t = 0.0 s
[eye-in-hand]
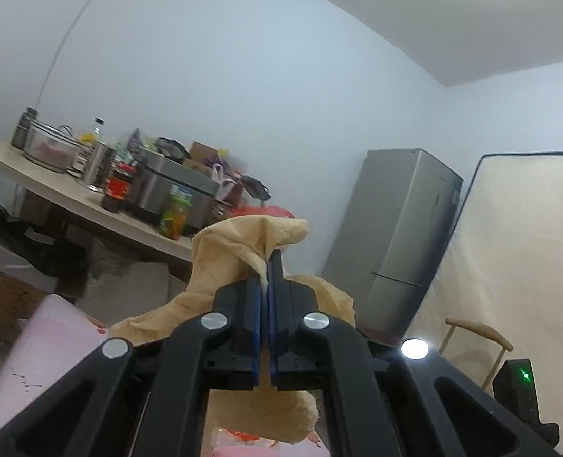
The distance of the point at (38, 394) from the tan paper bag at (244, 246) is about 0.52 meters.
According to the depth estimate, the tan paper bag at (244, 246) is 0.11 meters from the camera.
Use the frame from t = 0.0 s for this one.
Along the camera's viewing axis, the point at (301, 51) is 2.19 meters out.
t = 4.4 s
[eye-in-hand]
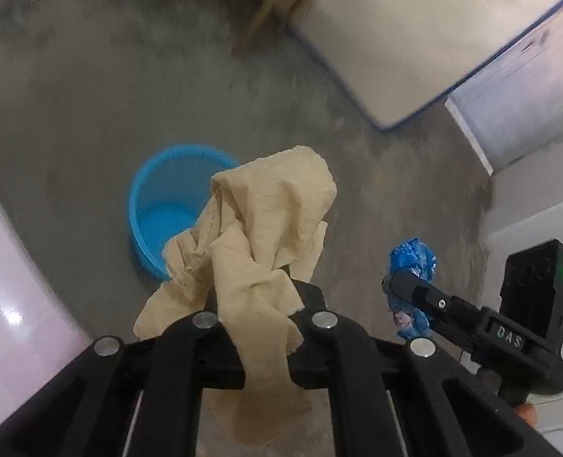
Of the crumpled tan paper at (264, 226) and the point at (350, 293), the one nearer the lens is the crumpled tan paper at (264, 226).
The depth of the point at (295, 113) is 1.04 meters.
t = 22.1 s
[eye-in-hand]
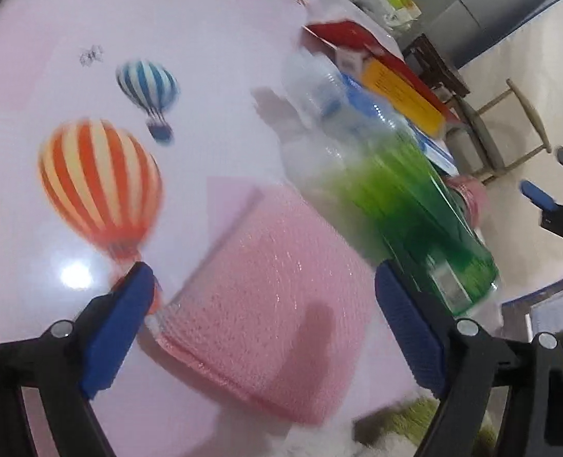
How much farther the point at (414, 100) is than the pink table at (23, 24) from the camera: 0.17 meters.
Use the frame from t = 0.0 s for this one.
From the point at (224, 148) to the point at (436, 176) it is 1.52 meters.
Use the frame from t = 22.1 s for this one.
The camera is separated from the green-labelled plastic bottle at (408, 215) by 0.19 meters.
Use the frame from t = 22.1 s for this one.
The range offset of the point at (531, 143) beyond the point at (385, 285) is 1.17 meters.
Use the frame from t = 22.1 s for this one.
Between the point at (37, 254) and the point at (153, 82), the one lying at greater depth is the point at (153, 82).
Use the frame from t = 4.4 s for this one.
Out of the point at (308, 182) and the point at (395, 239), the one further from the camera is the point at (395, 239).
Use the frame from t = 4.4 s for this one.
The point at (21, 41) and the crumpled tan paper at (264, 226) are 0.99 meters apart.
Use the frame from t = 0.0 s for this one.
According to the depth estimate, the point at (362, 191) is 2.41 meters from the camera.
